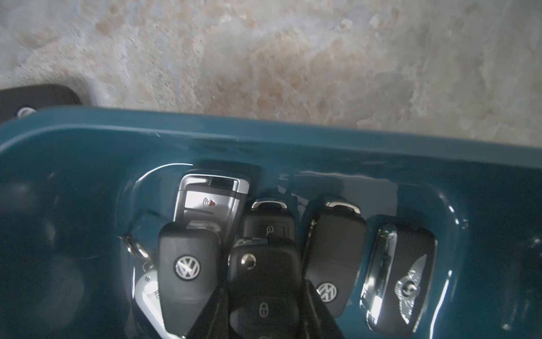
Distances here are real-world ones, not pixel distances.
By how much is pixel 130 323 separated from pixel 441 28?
26.6cm

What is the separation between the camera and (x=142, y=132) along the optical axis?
0.058 m

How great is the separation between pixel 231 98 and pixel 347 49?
0.253 feet

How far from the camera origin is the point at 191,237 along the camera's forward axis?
9.7 centimetres

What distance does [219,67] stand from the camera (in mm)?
118

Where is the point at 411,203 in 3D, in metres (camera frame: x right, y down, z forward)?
(0.098, 0.017, 0.126)

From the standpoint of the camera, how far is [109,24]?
0.376 ft

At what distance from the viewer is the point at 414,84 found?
0.392 ft

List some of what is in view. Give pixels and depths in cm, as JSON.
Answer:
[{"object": "black car key", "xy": [264, 282], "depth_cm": 8.1}]

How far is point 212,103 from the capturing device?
0.399 feet

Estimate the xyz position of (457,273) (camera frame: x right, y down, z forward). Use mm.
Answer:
(129, 60, 126)

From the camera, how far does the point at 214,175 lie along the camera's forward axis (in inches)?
4.45

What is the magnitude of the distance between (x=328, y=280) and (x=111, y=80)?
178 millimetres

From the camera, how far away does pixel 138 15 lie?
0.114 m

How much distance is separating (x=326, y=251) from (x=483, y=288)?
3.79 inches
